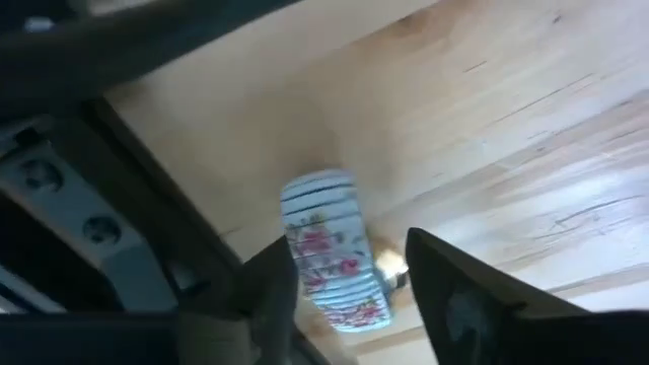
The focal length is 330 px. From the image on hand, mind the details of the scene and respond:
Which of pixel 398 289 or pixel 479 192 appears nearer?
pixel 479 192

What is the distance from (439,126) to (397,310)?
96mm

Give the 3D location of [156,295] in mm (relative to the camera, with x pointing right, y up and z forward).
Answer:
(-51, -33, 99)

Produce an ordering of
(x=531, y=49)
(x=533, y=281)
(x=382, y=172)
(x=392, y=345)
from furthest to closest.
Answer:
(x=392, y=345)
(x=533, y=281)
(x=382, y=172)
(x=531, y=49)

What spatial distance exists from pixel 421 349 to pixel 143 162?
163 millimetres

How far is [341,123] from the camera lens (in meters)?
0.101

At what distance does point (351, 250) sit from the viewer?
0.083m

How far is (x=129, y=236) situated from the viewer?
0.093 m

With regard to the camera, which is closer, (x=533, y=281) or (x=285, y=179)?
(x=285, y=179)

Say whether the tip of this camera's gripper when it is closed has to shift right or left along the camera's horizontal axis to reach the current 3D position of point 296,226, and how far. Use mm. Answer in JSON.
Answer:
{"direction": "left", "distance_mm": 18}

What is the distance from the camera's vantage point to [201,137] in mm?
103

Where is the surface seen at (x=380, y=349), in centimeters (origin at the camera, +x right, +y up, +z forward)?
(2.9, -8.8, 17.6)

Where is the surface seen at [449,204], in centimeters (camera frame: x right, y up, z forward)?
(4.5, -0.7, 12.0)

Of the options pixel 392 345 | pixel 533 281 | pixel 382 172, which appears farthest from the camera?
pixel 392 345

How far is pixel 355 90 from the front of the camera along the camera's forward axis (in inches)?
3.76

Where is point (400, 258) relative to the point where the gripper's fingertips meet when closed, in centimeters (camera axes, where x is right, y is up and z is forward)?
(1.9, -1.0, 2.3)

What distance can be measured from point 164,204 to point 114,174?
0.017m

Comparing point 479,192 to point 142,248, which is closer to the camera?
point 142,248

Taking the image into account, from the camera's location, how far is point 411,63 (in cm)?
9.1

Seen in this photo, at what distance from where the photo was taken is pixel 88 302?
111 millimetres

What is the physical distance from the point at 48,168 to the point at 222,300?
62 millimetres

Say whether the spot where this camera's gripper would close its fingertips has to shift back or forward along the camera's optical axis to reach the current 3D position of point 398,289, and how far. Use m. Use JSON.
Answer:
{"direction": "forward", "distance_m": 0.038}

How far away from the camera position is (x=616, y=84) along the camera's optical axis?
0.313 feet

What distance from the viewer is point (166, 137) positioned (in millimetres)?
103

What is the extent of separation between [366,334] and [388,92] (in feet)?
0.410

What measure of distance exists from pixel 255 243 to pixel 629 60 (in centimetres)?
13.3

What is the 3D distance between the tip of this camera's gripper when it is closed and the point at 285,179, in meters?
0.032
